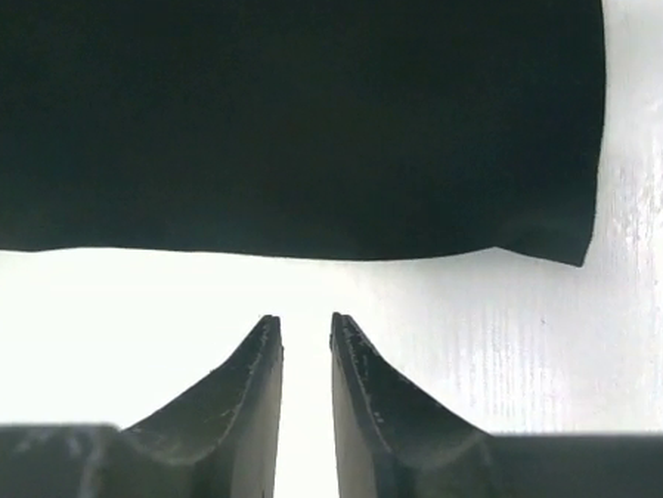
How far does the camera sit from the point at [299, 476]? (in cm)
26.2 cm or so.
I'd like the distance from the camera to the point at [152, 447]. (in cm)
It's about 6.5 cm away.
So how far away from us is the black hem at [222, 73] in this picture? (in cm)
Estimated at 24.6 cm.
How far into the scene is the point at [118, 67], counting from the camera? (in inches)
Approximately 10.5 in.
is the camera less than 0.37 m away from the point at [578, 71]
Yes.
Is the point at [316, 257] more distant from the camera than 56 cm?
No.
